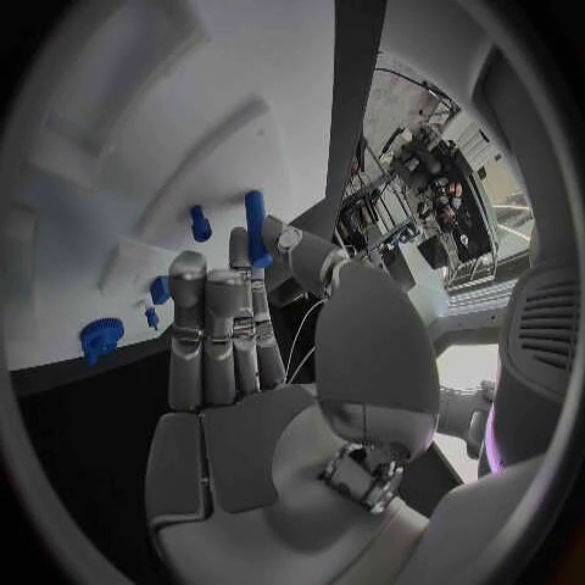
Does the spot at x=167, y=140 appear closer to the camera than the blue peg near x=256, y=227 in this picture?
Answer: yes
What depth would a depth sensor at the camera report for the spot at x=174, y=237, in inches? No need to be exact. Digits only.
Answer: 4
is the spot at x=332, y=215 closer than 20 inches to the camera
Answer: yes
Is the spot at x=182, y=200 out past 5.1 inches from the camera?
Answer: no
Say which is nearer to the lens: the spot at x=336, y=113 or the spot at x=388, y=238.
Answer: spot at x=336, y=113
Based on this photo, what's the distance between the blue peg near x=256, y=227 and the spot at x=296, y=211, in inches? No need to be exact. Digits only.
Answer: 4
